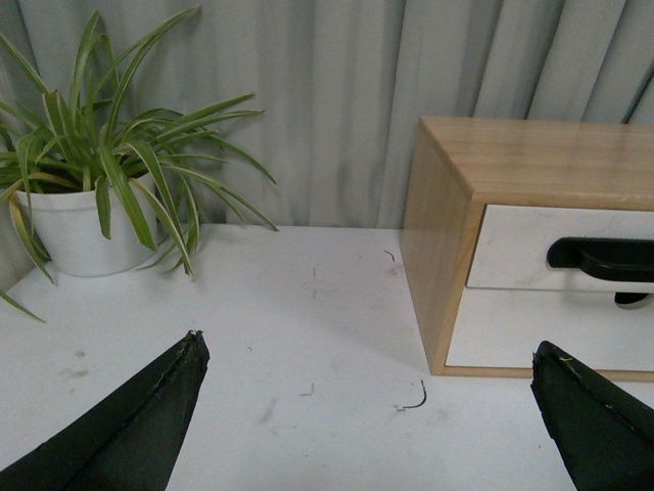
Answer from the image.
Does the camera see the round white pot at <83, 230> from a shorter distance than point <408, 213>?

yes

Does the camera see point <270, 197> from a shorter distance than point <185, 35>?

no

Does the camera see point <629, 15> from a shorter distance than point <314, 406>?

no

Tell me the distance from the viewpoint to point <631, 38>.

around 51.6cm

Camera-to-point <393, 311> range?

around 52.6cm

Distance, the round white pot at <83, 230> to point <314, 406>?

around 36.1cm

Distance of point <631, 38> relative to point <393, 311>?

around 46.0cm

